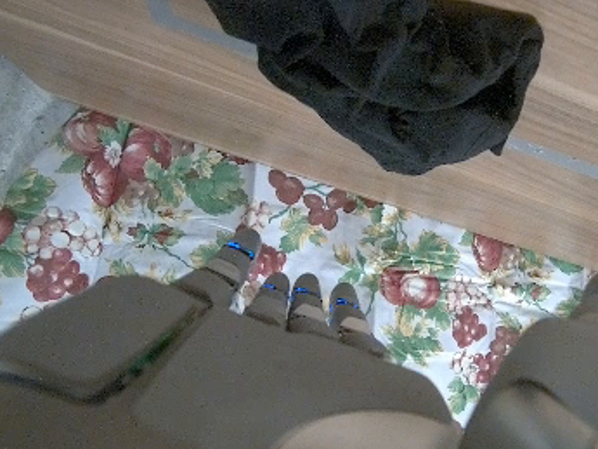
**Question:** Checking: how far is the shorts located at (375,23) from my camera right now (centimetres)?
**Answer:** 20.2cm

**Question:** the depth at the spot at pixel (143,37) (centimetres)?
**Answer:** 37.6cm

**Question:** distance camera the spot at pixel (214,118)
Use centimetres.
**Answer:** 48.6cm

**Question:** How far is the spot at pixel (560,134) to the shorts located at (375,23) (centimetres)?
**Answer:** 19.7cm

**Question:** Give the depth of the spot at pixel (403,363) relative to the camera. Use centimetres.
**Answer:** 52.1cm

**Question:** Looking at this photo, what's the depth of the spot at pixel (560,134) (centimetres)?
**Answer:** 28.5cm

